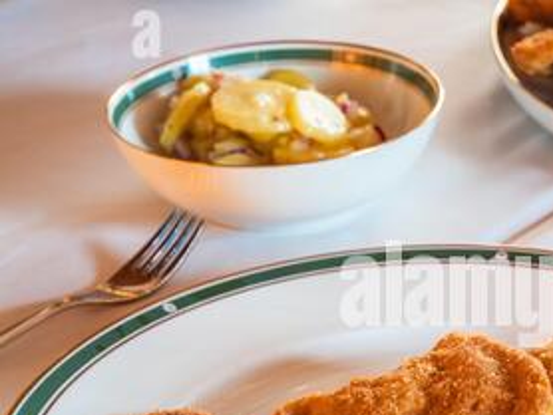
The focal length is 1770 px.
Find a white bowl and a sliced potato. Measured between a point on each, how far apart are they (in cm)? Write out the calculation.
White bowl: at (281, 183), depth: about 68.6 cm
Sliced potato: at (253, 106), depth: about 72.4 cm
Offset in the image plane: about 3.8 cm
Depth offset = 72.4 - 68.6 = 3.8 cm
Total distance = sqrt(offset in the image plane^2 + depth offset^2) = sqrt(3.8^2 + 3.8^2) = 5.4 cm
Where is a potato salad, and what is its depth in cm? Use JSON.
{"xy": [263, 122], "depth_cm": 71.9}
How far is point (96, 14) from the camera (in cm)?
96.3
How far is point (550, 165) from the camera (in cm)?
76.8
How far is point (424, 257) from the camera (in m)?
0.670
